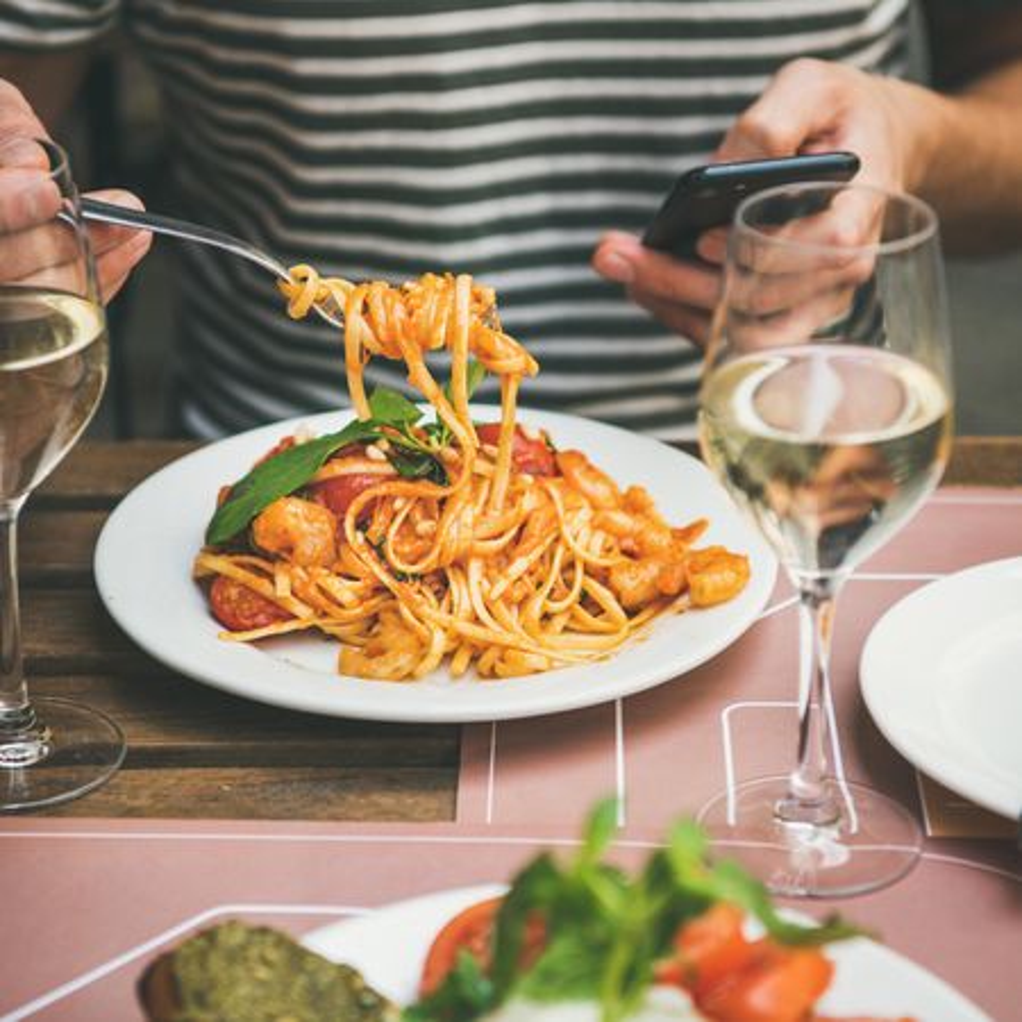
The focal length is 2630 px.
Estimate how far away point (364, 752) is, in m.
0.912
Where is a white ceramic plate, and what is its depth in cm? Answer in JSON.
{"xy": [307, 659], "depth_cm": 97.7}
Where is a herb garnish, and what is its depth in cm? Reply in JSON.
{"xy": [314, 455], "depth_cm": 100.2}
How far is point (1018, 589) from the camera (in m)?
0.975
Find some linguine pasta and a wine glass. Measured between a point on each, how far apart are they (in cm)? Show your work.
Linguine pasta: at (455, 516), depth: about 101.5 cm
Wine glass: at (823, 478), depth: about 79.9 cm
Offset across the image: about 11.7 cm
Depth offset = 101.5 - 79.9 = 21.6 cm
Total distance = sqrt(offset across the image^2 + depth offset^2) = sqrt(11.7^2 + 21.6^2) = 24.6 cm
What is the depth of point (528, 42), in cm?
130.0
